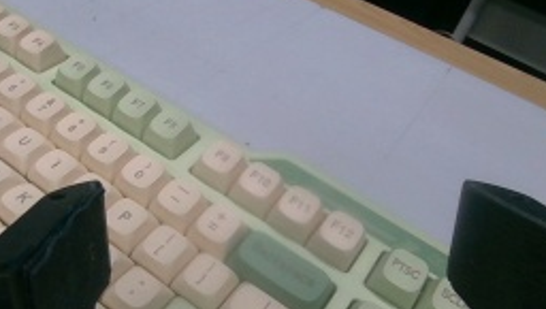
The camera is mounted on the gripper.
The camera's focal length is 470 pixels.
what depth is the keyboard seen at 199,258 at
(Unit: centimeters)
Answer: About 15.9 cm
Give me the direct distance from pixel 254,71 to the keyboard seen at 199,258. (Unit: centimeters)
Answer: About 18.5 cm
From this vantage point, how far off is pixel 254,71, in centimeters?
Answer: About 31.9 cm
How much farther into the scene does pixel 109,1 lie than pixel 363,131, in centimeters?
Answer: About 5.4 cm
